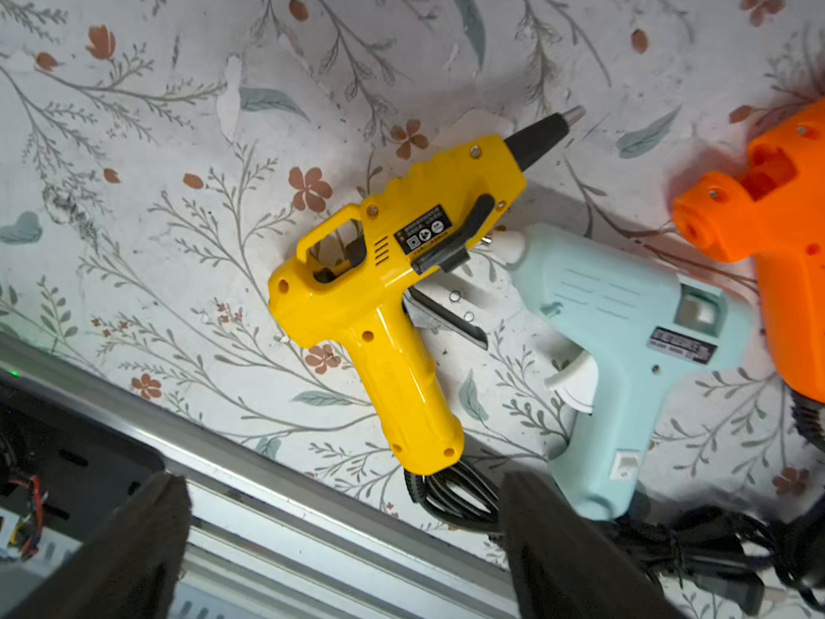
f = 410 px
With the photo rotated by one half turn, is the orange glue gun @ (792, 215) to the right or left of the yellow glue gun @ (356, 305)?
Left.
For an arm entering from the right edge of the camera's view, which of the glue gun trigger @ (430, 315) or the orange glue gun @ (792, 215) is first in line?
The orange glue gun.
